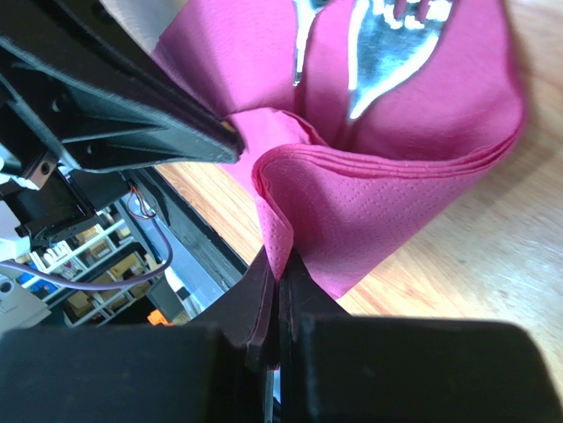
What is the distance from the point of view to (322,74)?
0.383 feet

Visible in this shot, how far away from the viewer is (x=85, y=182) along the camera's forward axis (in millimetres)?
462

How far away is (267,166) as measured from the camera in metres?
0.117

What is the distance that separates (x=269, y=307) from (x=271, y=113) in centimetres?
8.4

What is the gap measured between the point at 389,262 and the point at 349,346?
5.04 inches

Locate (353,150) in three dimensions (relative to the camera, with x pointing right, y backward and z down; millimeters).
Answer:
(24, -124, -20)

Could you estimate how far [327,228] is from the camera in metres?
0.120

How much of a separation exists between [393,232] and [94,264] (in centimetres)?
458.8

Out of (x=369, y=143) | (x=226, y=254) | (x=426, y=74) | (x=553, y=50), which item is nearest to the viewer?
(x=553, y=50)

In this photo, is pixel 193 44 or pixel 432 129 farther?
pixel 193 44

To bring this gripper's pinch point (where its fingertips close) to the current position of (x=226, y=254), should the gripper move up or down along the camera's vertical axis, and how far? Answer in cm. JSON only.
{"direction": "down", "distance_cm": 2.7}

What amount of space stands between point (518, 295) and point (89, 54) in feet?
0.555

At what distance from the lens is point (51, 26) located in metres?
0.134

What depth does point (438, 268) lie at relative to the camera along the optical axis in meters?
0.132

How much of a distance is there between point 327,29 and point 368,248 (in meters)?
0.067

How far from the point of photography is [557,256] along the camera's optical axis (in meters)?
0.093

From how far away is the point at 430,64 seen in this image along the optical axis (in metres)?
0.088

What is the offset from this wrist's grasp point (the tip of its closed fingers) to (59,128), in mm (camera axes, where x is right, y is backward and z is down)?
(-96, -16, -53)

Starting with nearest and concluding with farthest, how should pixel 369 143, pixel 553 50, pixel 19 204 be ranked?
1. pixel 553 50
2. pixel 369 143
3. pixel 19 204

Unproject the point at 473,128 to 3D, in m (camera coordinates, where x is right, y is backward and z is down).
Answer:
(0.045, -0.088, -0.019)

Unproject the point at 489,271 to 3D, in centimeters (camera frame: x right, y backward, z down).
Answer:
(6.3, -11.4, 1.8)

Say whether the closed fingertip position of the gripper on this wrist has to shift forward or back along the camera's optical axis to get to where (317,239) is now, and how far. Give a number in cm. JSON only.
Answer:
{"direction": "back", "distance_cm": 2.4}

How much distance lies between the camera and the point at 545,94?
74 mm

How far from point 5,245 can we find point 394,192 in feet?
1.459

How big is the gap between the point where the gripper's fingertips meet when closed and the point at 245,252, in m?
0.174

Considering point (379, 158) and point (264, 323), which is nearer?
point (264, 323)

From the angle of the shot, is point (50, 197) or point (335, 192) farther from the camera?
point (50, 197)
